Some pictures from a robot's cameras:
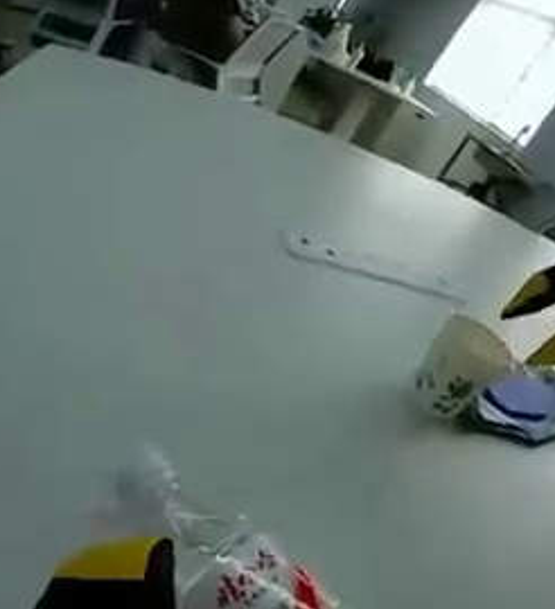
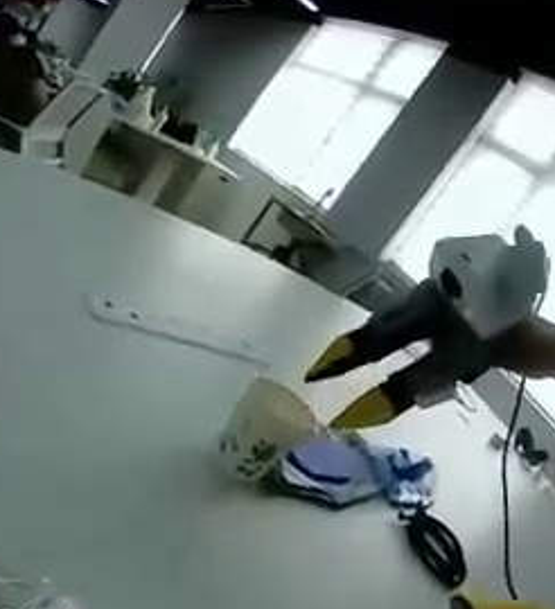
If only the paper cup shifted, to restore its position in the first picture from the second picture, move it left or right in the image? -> Right.
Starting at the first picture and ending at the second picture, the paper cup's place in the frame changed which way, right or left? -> Left.
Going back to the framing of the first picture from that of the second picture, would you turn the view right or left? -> Left.
